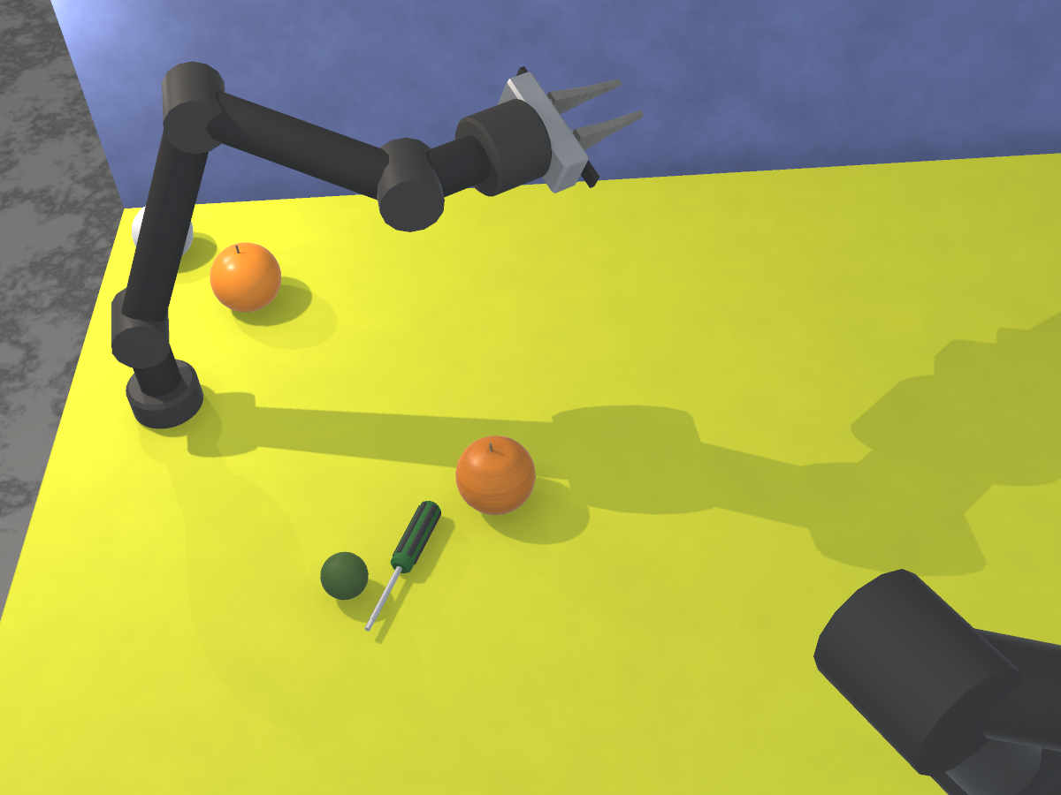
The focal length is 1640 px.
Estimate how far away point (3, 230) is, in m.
3.186
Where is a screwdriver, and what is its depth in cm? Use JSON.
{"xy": [409, 548], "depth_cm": 148.2}
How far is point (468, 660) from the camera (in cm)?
141.8
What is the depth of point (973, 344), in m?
1.621
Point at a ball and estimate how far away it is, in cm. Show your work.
Position in the image: (344, 575)
Edges: (320, 575), (368, 575)
Apparent span = 368 - 320 = 48 px
Real span ~ 4.2 cm
Distance from the camera = focal length * real span / apparent span = 1640 * 4.2 / 48 = 143.5 cm
